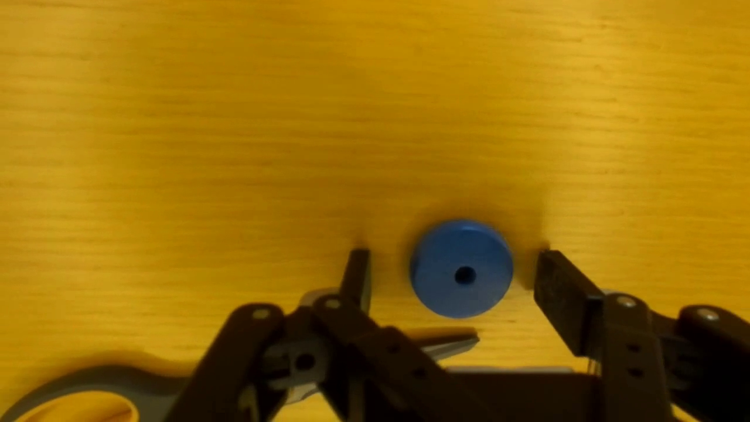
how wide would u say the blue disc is About 3.7 cm.
